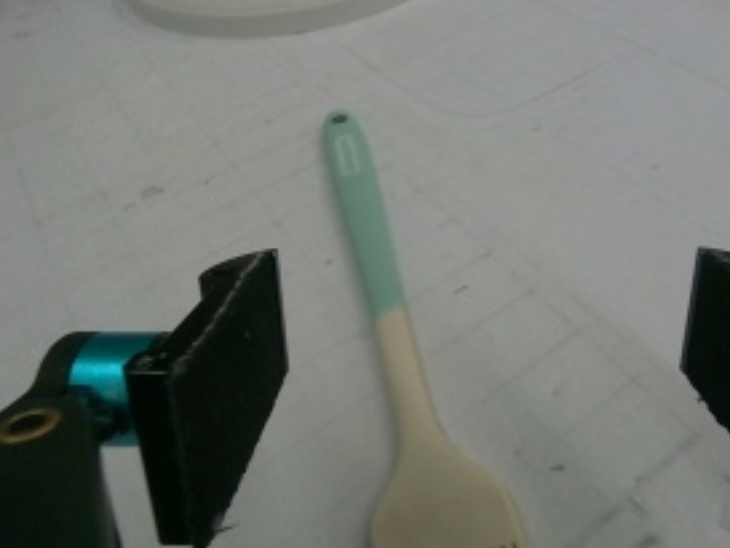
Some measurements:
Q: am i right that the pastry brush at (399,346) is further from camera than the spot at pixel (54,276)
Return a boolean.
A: false
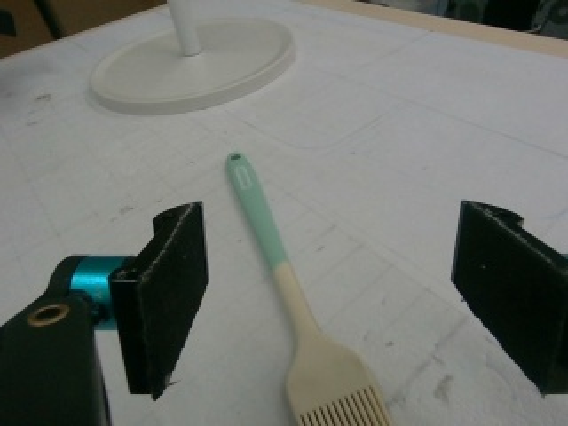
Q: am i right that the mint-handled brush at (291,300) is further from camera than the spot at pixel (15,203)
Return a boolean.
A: false
